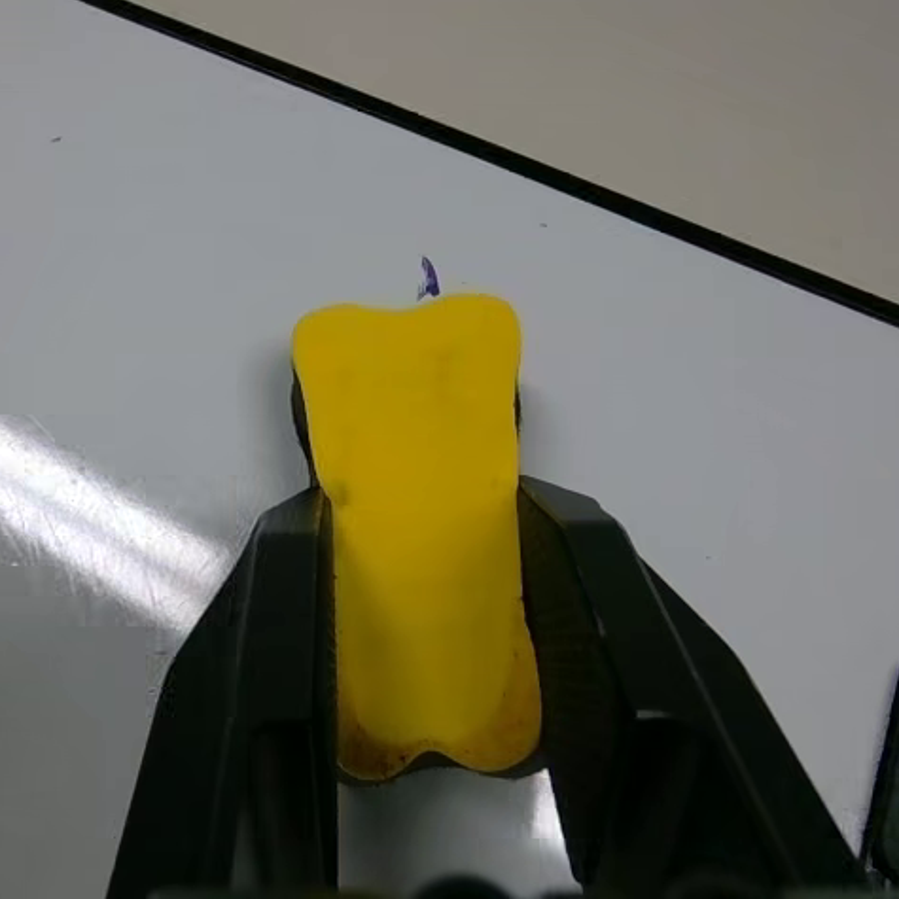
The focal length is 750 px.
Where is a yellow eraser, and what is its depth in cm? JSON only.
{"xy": [409, 388], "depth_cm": 10.5}
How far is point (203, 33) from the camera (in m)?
0.153
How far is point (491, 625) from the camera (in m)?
0.095
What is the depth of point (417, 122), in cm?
14.6
